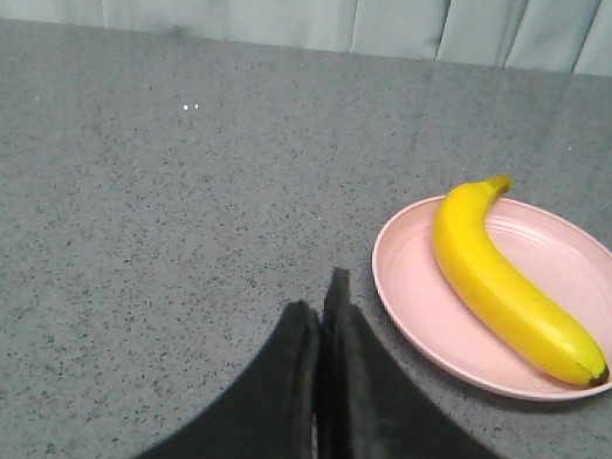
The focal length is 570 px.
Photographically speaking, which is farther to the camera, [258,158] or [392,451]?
[258,158]

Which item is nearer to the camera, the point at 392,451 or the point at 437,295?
the point at 392,451

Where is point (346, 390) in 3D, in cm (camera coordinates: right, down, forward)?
(0.6, 2.4, 8.7)

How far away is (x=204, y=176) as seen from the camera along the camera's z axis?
52.8cm

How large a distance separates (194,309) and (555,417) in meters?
0.249

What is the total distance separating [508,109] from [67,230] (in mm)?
497

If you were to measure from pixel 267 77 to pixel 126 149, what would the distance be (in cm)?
21.0

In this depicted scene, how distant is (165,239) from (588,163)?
0.434 metres

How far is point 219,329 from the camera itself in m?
0.399

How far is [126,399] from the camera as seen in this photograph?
0.356 meters

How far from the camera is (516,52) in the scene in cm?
74.8

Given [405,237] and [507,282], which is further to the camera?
[405,237]

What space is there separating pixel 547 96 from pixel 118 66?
1.702 ft

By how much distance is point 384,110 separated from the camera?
2.116ft

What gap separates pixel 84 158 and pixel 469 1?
48.7 cm

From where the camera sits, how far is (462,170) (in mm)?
565

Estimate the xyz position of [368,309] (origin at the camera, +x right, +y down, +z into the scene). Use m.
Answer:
(0.045, 0.058, 0.418)

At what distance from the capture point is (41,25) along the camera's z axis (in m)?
0.743

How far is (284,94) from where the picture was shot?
658mm

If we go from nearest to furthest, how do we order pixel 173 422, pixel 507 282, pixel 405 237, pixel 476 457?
pixel 476 457 → pixel 173 422 → pixel 507 282 → pixel 405 237

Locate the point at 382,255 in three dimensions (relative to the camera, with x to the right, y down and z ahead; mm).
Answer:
(58, 20, 435)

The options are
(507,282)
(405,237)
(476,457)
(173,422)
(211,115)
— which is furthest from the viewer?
(211,115)

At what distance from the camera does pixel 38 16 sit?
746 millimetres
